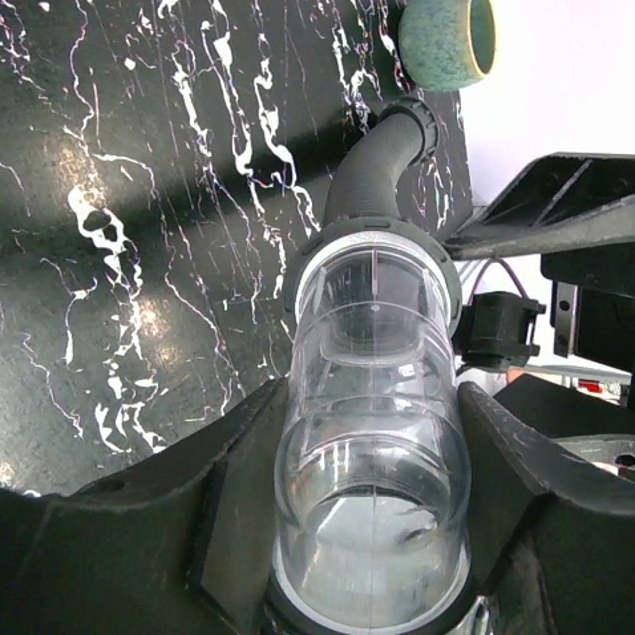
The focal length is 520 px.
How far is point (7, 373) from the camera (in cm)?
26.3
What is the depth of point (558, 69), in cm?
69.1
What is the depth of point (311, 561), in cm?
10.5
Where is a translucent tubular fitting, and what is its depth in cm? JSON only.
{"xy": [371, 461], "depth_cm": 10.7}
